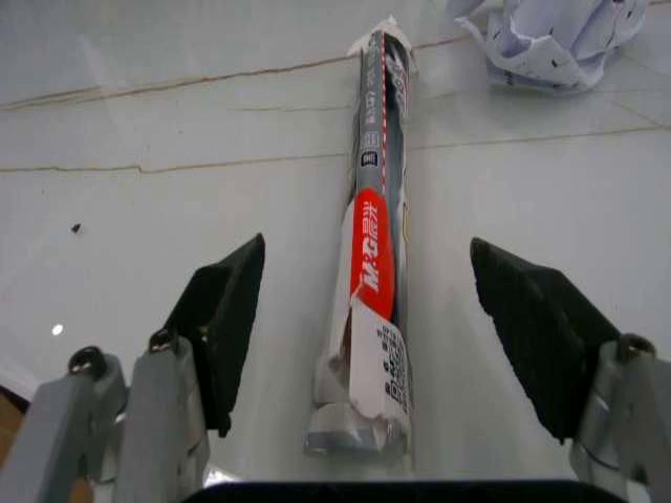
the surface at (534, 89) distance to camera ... 0.212 meters.
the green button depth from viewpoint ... No green button in this image.
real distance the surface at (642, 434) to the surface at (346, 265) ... 0.079 meters.
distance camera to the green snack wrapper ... Can't see any green snack wrapper.
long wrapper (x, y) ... (375, 240)
